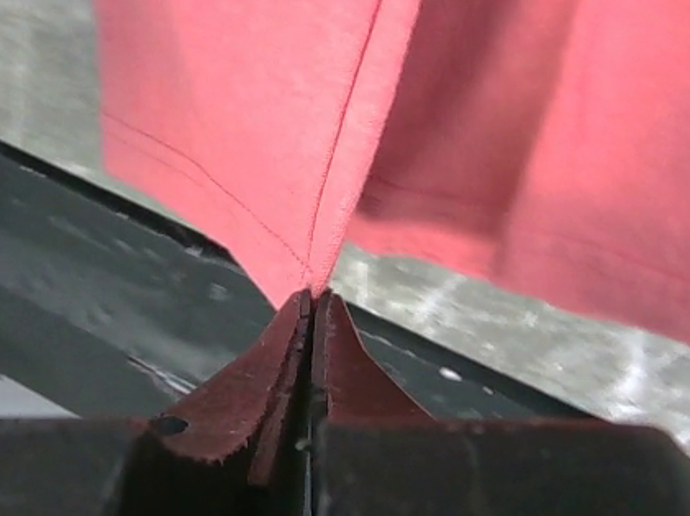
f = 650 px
Along the camera's viewing axis, the point at 646,213 is 170 mm out.
Between the point at 553,374 and the point at 174,413, the one that lies farther from the camera is the point at 553,374.
Seen from the camera, the point at 15,25 lies at a depth of 229 mm.
The camera is separated from the point at 615,86 by 160 mm.
distance from the point at 646,213 to the point at 15,25 is roughly 221 mm
Taking depth into account, the point at 615,86 and the point at 553,374 are 97 mm apart.
